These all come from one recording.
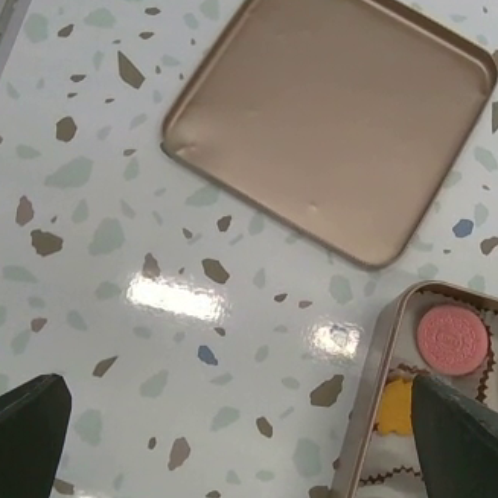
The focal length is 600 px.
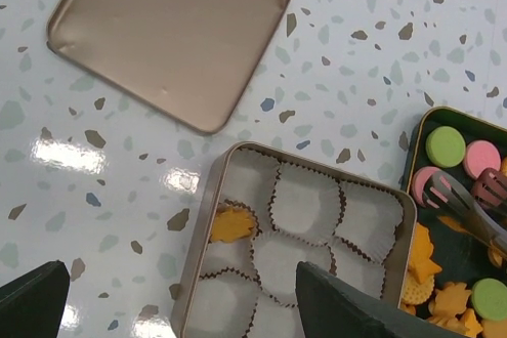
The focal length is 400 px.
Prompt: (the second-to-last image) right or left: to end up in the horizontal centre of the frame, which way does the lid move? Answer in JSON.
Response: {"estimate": "left"}

